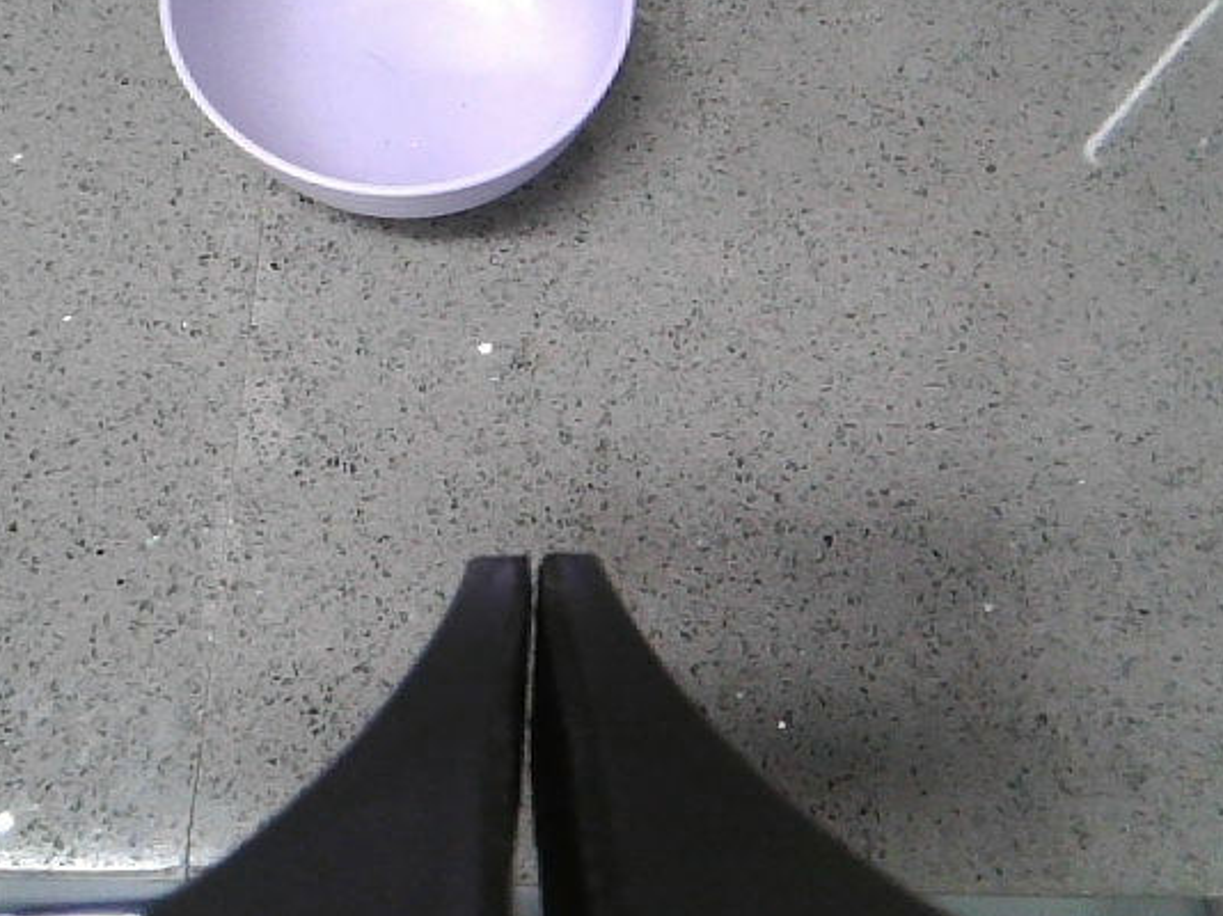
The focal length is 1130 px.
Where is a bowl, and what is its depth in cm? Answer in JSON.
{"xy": [397, 19], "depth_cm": 37.3}
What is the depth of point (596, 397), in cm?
34.5
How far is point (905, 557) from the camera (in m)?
0.331
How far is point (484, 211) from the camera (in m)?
0.364
